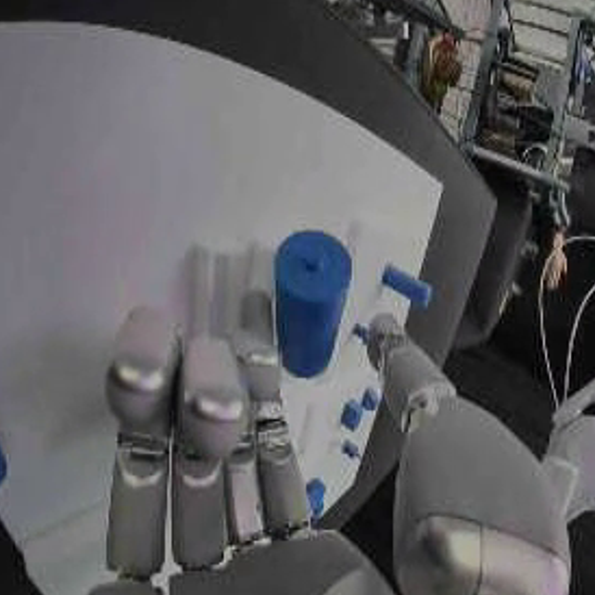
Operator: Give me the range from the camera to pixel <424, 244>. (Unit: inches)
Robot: Somewhere near 11.8 inches.
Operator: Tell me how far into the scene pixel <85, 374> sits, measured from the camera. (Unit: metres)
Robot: Estimated at 0.099 metres.
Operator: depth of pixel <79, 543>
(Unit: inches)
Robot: Estimated at 4.2 inches.
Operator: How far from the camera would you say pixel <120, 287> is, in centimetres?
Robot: I'd estimate 10.2 centimetres.
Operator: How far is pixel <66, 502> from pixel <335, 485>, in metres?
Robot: ~0.336 metres
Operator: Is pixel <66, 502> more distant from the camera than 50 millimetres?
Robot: Yes
